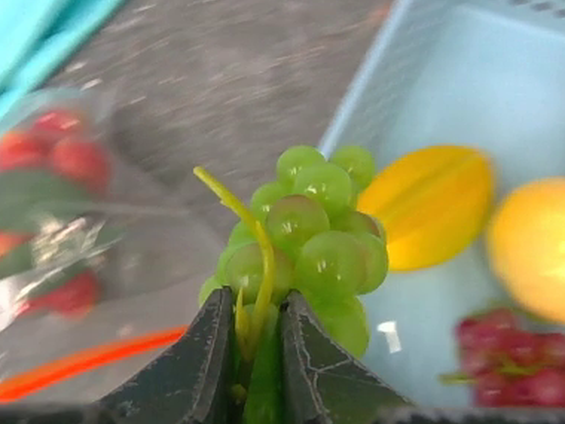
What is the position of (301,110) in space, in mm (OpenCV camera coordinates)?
(13, -72, 420)

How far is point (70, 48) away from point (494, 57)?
0.325 m

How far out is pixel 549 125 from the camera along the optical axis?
37.8cm

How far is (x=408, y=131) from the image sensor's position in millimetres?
396

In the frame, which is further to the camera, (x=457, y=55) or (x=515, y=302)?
(x=457, y=55)

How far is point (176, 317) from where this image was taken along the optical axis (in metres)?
0.392

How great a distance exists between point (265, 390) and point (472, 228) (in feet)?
0.830

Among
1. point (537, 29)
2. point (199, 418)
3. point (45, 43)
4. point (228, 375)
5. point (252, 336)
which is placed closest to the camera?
point (199, 418)

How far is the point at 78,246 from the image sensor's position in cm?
35.3

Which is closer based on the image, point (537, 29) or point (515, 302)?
point (515, 302)

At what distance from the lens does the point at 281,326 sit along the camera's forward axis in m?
0.121

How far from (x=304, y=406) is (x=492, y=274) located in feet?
1.010

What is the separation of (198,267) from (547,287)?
0.219m

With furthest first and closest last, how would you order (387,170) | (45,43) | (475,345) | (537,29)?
(45,43), (537,29), (387,170), (475,345)

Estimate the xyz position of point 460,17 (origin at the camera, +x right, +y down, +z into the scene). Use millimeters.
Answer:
(123, -135, 411)

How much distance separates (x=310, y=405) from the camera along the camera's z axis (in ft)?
0.254

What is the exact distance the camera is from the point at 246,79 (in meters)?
0.437

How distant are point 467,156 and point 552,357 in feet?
0.398

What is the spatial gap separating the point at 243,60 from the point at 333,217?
291 mm

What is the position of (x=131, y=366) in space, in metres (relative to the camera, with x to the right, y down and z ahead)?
(-0.103, 0.105, 0.388)

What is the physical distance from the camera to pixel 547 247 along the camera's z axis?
0.298m

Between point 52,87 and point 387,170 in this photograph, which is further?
point 52,87

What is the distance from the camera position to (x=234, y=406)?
11.4 cm
